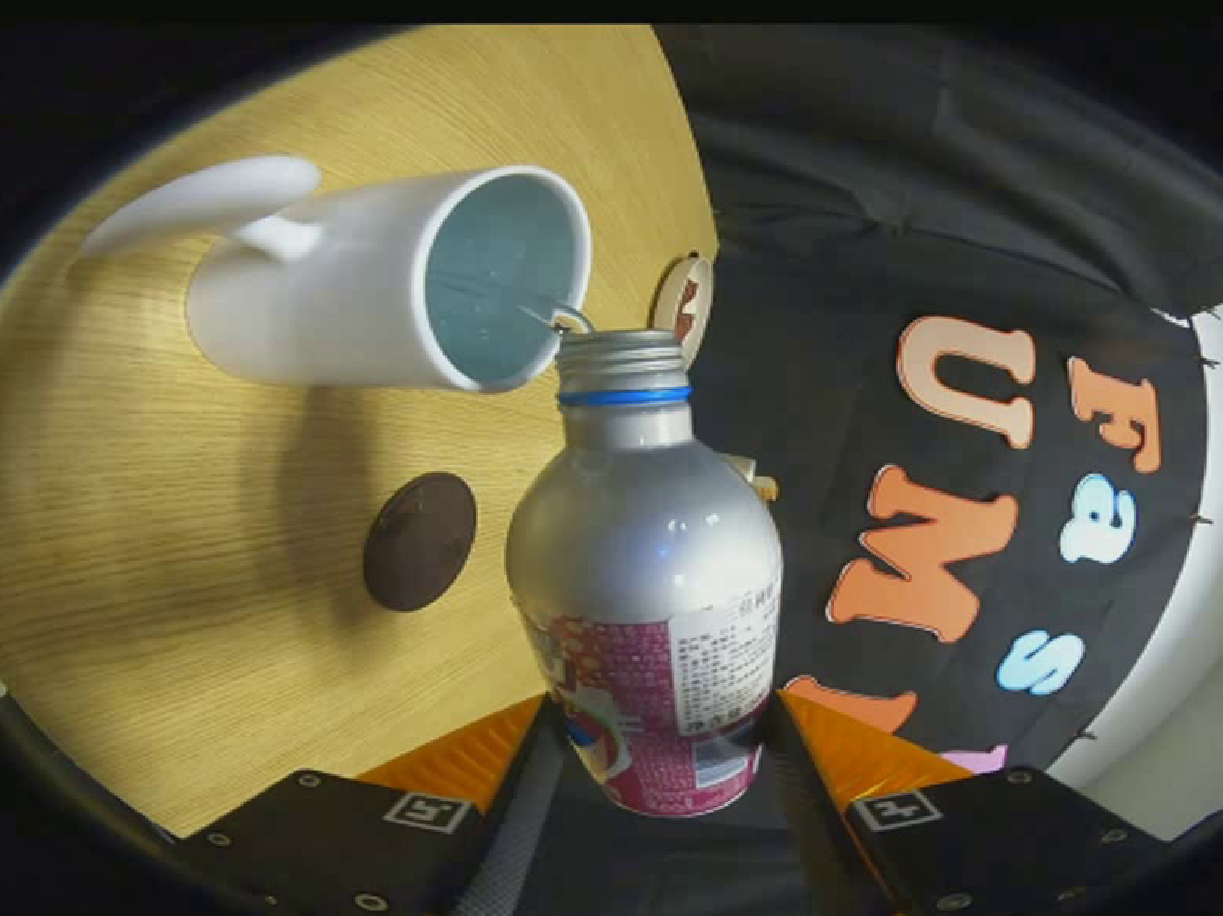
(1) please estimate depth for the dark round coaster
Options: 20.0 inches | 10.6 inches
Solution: 10.6 inches
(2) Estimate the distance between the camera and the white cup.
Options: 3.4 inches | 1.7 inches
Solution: 3.4 inches
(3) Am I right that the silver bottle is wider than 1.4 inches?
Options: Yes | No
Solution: Yes
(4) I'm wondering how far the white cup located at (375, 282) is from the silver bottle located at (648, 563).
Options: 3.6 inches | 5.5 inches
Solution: 3.6 inches
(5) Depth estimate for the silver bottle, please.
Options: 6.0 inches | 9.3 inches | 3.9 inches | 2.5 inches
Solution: 3.9 inches
